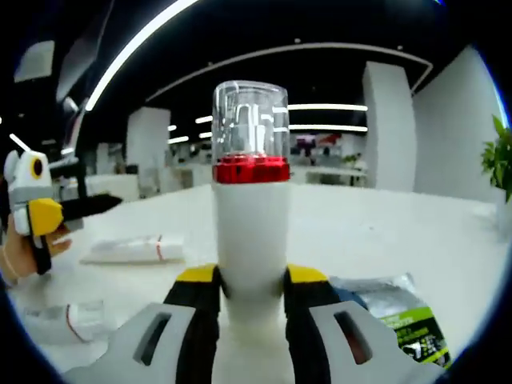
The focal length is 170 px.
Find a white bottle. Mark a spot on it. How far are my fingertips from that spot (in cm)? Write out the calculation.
Where the fingertips would meet: at (267, 261), depth ≈ 12.8 cm
White bottle: at (250, 128), depth ≈ 7.0 cm
Forward = object depth - fingertip depth = 7.0 - 12.8 = -5.8 cm
Right of the fingertips ≈ -1.3 cm
Down from the fingertips ≈ -8.3 cm
Distance = sqrt(forward^2 + right^2 + down^2) = sqrt((-5.8)^2 + (-1.3)^2 + (-8.3)^2) = 10.2 cm
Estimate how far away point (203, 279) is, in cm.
8.3
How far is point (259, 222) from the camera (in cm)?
7.5
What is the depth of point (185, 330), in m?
0.044
